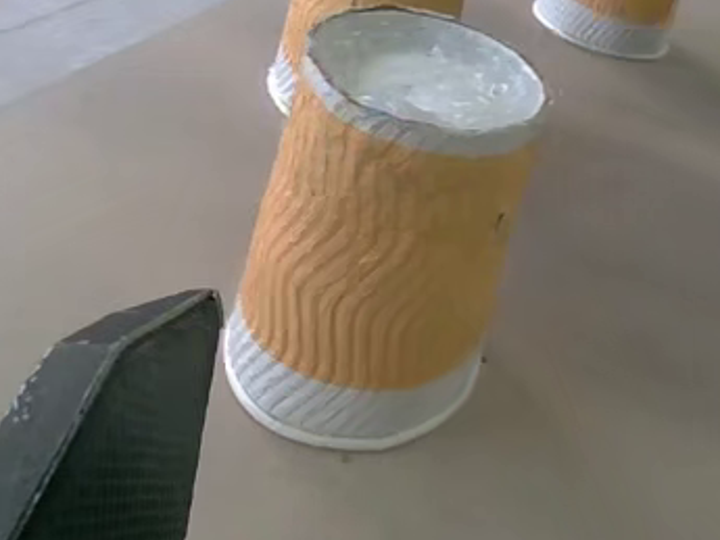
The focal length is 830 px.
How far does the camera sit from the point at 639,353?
0.771 ft

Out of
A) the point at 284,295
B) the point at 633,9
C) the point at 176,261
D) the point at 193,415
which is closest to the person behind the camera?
the point at 193,415

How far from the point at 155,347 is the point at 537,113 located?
109 mm

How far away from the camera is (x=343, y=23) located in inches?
7.16

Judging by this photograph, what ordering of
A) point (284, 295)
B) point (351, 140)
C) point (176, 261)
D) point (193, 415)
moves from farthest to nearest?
point (176, 261) > point (284, 295) > point (351, 140) > point (193, 415)

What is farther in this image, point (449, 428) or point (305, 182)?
point (449, 428)

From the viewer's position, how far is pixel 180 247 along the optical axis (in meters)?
0.235

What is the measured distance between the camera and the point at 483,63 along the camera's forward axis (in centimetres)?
18.2

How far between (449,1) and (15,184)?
0.152m

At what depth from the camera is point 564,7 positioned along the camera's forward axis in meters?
0.400

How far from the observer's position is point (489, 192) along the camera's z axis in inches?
6.81

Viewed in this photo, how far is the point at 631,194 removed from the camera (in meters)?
0.300

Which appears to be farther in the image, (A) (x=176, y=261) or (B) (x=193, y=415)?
(A) (x=176, y=261)

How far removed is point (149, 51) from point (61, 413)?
0.272 metres

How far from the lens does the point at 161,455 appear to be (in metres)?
0.083

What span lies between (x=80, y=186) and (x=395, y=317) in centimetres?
11.4

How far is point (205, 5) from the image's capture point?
35.7 centimetres

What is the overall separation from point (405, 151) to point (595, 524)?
0.097 m

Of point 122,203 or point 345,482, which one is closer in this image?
point 345,482

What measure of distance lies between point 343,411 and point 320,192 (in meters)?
0.054

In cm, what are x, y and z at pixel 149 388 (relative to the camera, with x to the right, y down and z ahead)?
(-2.0, 1.1, 8.0)

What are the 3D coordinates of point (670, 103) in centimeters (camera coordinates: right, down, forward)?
(14.4, -7.7, 36.9)

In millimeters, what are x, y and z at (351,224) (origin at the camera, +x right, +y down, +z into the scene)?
(-1, -9, 171)
